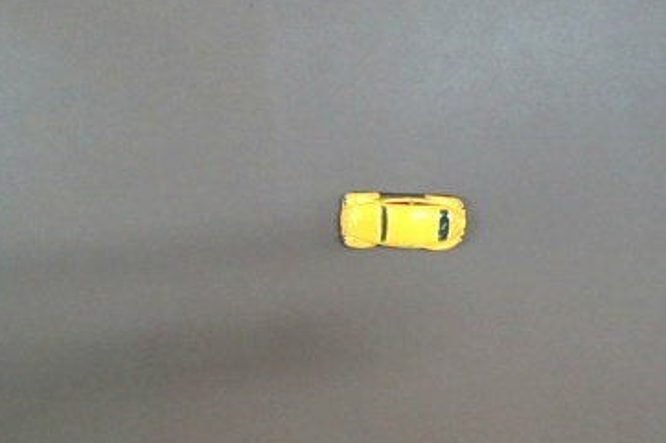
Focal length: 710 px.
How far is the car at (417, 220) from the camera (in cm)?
59.8
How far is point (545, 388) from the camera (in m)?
0.644
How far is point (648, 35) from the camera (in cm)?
60.1
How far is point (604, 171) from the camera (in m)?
0.617
